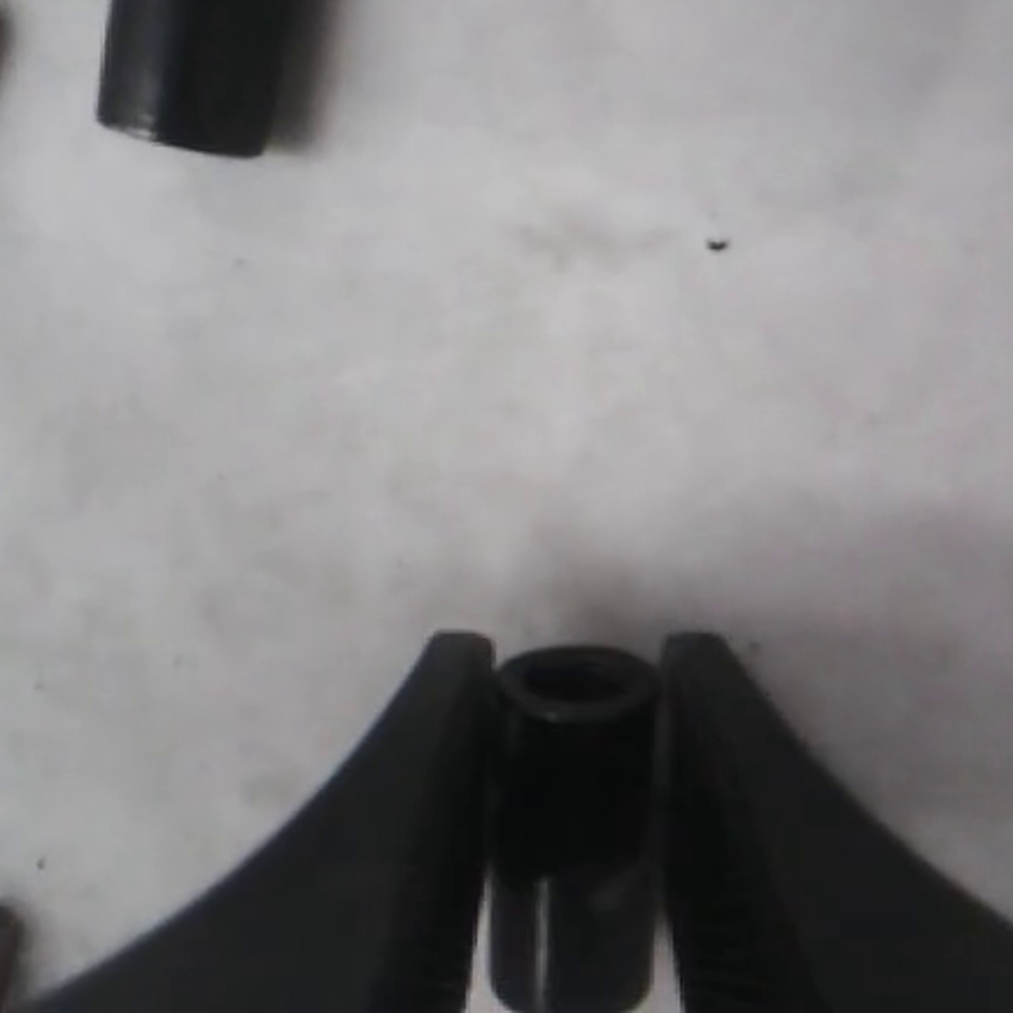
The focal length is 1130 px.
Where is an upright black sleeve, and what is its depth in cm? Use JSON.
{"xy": [576, 825], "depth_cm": 10.3}
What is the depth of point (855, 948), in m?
0.07
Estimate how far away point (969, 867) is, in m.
0.12
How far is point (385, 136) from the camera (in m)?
0.13
